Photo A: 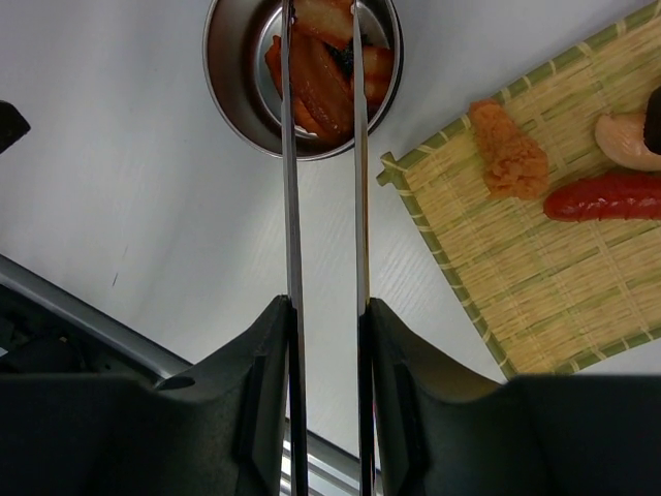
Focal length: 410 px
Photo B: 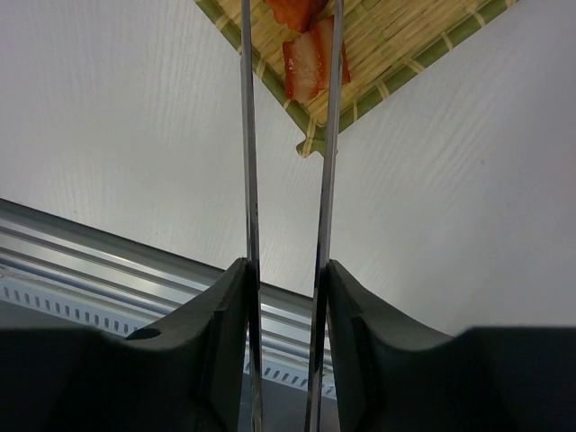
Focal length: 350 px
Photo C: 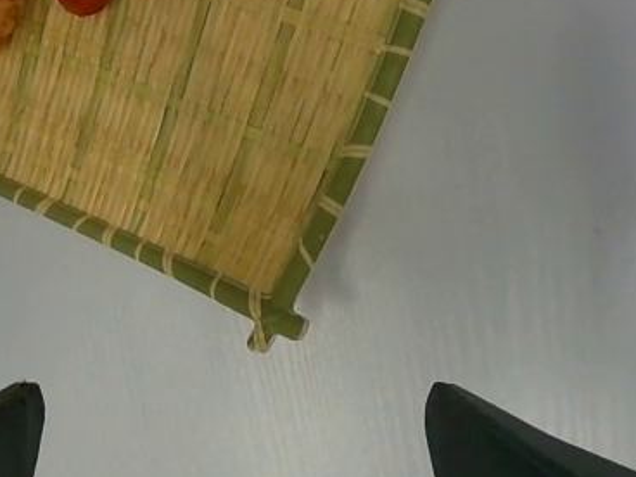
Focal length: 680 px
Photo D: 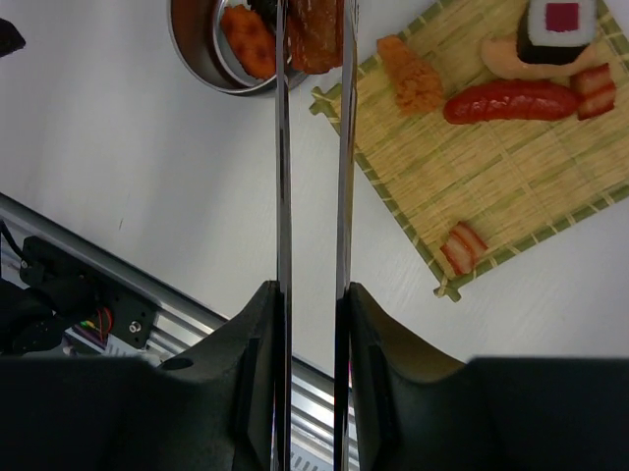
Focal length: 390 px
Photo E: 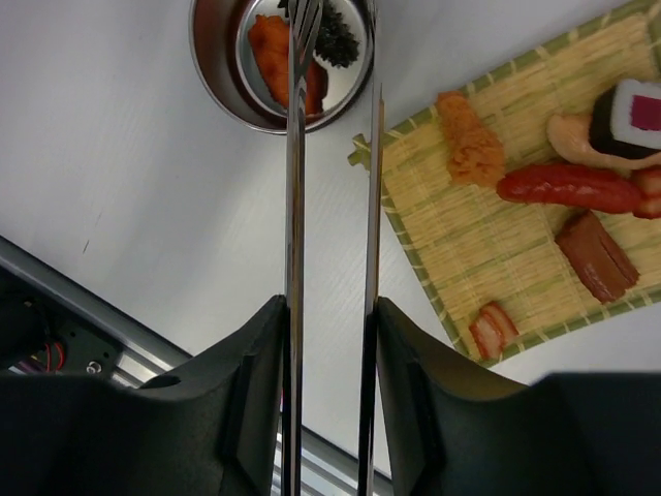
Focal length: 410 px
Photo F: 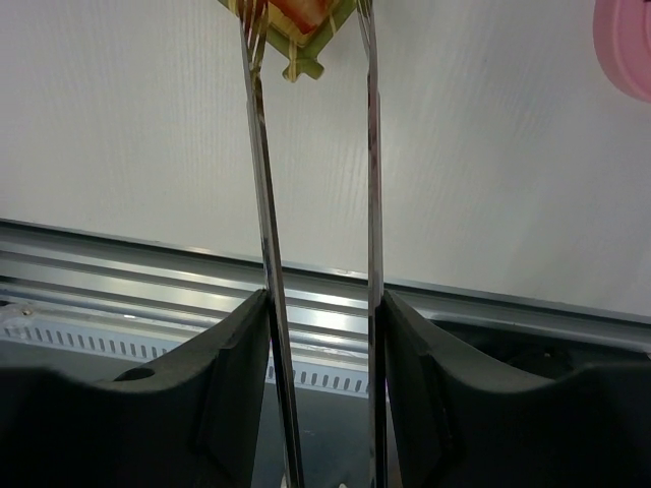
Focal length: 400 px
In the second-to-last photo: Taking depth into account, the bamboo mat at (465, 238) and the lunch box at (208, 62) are 229 mm apart.
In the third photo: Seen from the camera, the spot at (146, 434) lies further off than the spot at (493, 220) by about 47 mm.
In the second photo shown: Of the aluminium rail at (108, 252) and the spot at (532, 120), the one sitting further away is the aluminium rail at (108, 252).
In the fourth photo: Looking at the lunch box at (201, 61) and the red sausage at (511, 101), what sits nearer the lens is the red sausage.
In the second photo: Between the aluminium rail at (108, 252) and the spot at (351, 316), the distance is 298 mm.
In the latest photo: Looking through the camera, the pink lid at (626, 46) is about 216 mm away.
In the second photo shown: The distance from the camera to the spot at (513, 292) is 294 mm.
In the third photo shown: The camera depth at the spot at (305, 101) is 248 mm.
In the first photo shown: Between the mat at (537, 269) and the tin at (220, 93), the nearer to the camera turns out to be the tin.
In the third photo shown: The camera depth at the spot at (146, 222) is 268 mm.
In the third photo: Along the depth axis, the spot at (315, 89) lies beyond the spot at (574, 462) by 146 mm.
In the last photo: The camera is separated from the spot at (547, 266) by 316 mm.
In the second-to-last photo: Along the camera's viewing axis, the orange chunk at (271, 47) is 287 mm out.
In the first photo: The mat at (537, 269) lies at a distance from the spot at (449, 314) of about 74 mm.
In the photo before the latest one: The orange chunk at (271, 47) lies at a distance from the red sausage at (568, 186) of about 230 mm.
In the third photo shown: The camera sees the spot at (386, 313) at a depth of 256 mm.
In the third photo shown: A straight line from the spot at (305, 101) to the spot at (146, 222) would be 79 mm long.
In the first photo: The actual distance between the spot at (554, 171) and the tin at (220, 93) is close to 229 mm.
